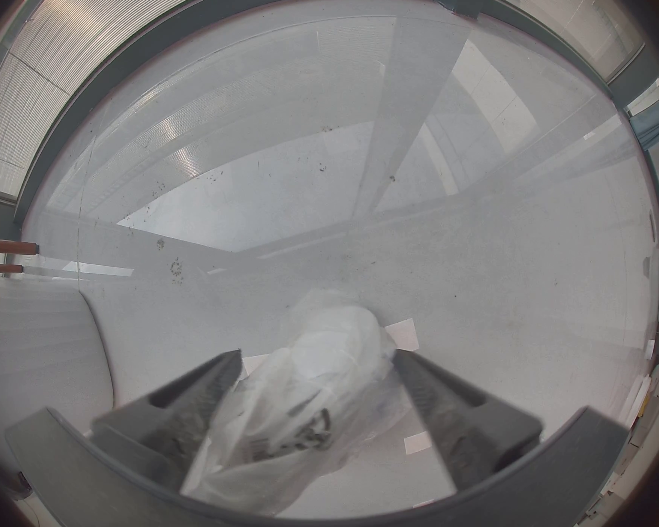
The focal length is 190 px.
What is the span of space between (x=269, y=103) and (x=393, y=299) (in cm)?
19.6

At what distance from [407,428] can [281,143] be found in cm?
23.5

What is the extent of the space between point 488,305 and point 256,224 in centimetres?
17.9

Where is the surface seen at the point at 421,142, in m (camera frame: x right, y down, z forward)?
(0.075, -0.096, 0.132)

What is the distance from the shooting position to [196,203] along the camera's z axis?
0.443 ft

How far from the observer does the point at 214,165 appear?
0.138 meters

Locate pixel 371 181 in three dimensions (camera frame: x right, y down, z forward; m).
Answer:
(0.031, -0.058, 0.131)

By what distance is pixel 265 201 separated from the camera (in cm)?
13.3

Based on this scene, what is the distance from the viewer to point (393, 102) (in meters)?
0.136

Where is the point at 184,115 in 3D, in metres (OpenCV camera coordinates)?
(-0.155, -0.159, 0.143)

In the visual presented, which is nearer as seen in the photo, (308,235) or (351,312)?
(351,312)

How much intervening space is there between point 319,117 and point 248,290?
0.150 meters

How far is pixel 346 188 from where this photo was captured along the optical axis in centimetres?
13.2

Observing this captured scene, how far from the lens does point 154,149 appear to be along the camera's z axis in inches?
5.56

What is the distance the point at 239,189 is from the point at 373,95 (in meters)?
0.144

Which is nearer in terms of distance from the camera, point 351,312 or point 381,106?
point 351,312

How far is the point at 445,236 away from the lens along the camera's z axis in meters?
0.125

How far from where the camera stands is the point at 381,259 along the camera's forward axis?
0.412ft

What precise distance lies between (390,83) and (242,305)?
22.9 centimetres

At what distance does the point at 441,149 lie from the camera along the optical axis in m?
0.131
